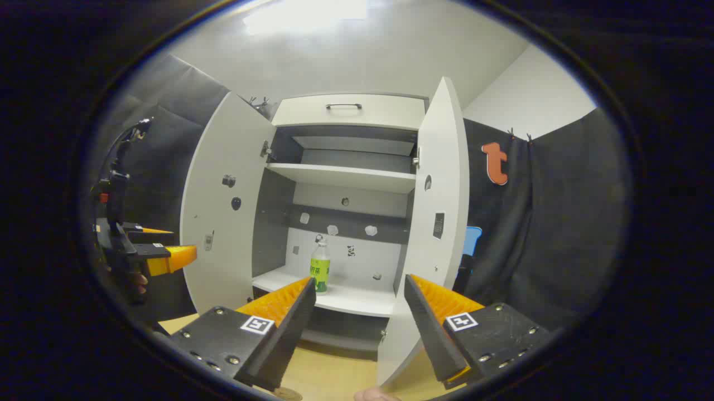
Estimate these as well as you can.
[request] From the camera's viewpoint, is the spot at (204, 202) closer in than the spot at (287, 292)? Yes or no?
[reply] no
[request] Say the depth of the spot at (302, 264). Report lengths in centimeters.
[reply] 76.7
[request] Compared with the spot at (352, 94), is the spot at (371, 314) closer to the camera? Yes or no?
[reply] yes
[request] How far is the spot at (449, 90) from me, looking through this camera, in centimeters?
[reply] 21.3
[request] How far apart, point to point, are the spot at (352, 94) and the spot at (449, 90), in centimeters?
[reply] 40.2
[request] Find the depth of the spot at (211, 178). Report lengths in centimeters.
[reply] 29.9
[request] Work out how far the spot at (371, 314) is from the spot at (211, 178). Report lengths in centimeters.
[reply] 58.7
